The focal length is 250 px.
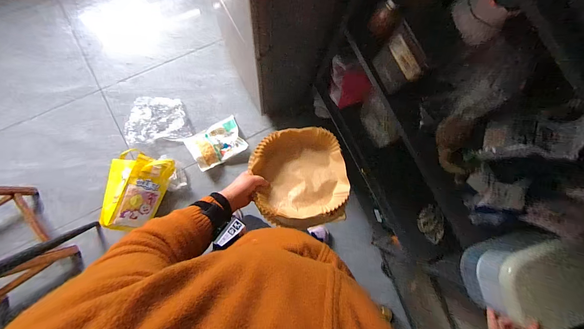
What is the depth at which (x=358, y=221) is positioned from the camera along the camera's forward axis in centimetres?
141.9

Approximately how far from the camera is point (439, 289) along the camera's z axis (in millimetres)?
1083

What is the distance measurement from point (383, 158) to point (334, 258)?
642 mm

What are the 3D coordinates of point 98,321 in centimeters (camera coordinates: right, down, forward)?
(-13.5, 10.9, 17.2)

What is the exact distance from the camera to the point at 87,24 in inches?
57.85

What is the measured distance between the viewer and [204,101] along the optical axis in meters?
1.43

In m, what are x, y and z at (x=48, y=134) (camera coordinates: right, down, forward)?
(-1.315, -0.163, 1.338)

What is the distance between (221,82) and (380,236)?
1.25 m

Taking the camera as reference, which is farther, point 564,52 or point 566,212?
point 566,212

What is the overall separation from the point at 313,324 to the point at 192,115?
1.36 meters

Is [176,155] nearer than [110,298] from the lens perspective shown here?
No

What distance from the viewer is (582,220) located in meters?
0.51

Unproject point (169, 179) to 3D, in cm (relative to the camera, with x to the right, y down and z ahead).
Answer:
(-64.2, 8.1, 129.9)

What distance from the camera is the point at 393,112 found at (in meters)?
0.70

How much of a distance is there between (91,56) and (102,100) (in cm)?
26.0

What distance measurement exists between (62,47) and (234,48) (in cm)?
95.2

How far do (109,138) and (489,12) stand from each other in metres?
1.72

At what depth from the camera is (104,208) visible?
1.18 meters

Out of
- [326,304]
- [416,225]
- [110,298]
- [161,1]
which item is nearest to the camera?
[110,298]

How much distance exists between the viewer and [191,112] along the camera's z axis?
1391 millimetres

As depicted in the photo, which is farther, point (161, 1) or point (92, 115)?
point (161, 1)

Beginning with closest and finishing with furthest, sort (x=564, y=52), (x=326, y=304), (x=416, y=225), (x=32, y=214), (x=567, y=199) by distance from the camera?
(x=326, y=304) < (x=564, y=52) < (x=567, y=199) < (x=416, y=225) < (x=32, y=214)

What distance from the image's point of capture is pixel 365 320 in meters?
0.27
